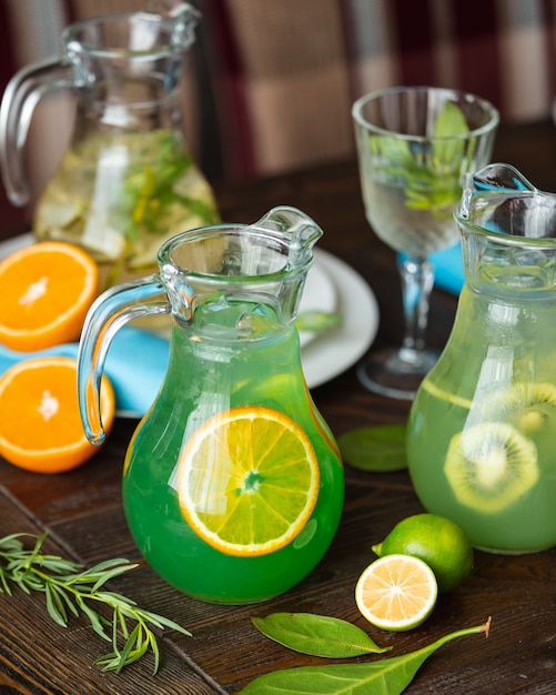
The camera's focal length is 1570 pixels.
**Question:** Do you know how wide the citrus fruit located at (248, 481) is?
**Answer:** 0.070 m, roughly.

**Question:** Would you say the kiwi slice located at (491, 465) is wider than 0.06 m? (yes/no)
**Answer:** no

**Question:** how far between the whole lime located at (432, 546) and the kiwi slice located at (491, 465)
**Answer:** 0.049 m

